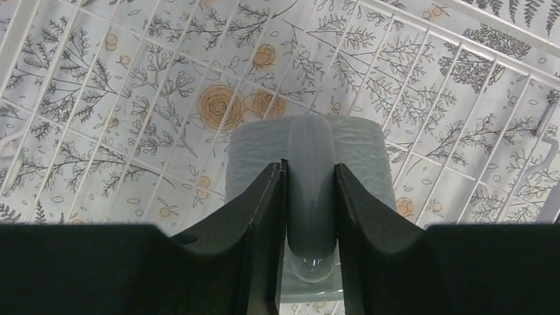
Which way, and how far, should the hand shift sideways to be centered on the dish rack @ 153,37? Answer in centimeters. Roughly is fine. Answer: 13 left
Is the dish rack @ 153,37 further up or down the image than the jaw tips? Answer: up
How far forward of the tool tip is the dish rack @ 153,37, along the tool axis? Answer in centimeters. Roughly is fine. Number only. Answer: 17
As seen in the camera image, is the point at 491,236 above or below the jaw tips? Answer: below
